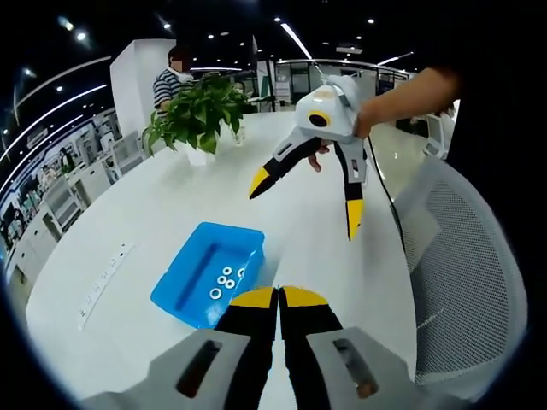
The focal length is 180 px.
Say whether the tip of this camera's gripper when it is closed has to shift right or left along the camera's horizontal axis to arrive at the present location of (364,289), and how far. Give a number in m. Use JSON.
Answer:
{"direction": "right", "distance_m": 0.126}

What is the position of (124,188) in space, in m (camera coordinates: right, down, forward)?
(-0.689, -0.079, 0.595)

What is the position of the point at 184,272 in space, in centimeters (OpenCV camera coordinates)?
(-15.0, 10.6, 24.9)

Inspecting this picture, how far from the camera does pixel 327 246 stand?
305 mm

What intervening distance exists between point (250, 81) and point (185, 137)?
19.142 feet

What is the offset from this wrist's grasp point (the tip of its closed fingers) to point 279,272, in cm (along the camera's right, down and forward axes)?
(-0.1, 4.7, 15.5)

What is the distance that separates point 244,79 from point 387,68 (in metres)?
4.88

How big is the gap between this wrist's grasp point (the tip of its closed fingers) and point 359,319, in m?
0.16

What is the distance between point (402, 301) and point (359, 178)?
200 millimetres

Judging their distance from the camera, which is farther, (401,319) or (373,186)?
(373,186)

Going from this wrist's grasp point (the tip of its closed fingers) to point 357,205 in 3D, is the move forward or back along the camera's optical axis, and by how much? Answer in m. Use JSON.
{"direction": "forward", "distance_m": 0.089}

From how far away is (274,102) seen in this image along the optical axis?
69.87 inches

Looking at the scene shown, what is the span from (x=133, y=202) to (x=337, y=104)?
659 mm

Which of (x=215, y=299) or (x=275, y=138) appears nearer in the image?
(x=215, y=299)

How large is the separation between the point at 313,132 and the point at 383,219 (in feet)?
0.82

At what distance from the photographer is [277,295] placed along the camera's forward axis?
10.0 cm

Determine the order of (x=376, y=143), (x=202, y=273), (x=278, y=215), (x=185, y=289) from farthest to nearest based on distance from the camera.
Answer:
1. (x=376, y=143)
2. (x=278, y=215)
3. (x=202, y=273)
4. (x=185, y=289)

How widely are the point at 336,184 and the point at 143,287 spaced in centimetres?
50.8

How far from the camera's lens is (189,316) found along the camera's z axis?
0.21 m

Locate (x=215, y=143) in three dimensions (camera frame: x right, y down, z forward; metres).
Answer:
(-0.200, -0.201, 0.540)

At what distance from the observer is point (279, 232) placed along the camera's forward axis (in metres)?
0.34

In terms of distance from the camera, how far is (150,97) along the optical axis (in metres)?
2.02

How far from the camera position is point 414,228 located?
0.30m

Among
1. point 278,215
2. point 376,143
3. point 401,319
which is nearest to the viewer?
point 401,319

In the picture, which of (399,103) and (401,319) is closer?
(401,319)

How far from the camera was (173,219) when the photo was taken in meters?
0.40

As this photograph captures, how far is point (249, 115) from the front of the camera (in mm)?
1531
